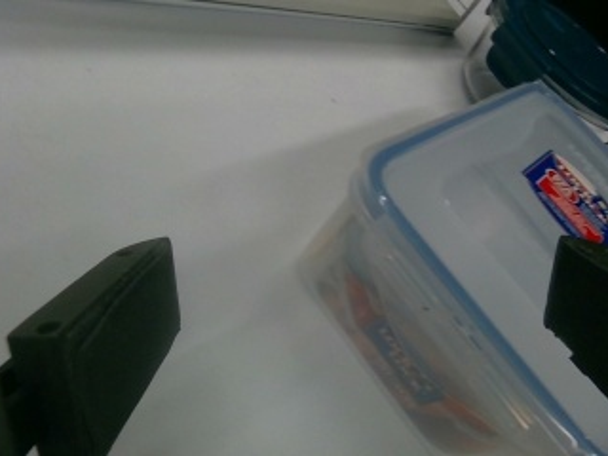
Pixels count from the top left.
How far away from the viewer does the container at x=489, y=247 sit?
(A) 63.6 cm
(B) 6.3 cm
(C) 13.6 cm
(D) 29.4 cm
(C)
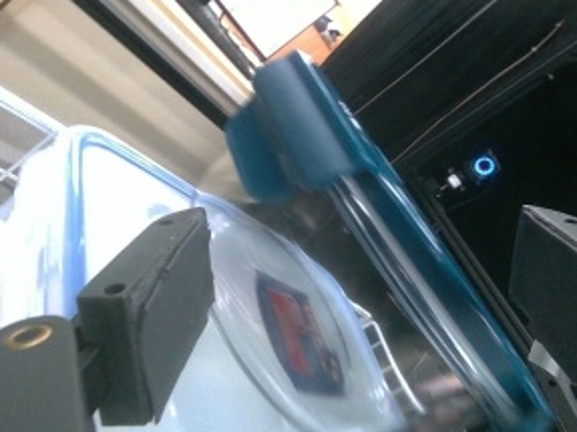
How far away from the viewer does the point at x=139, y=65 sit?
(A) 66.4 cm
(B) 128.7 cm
(B)
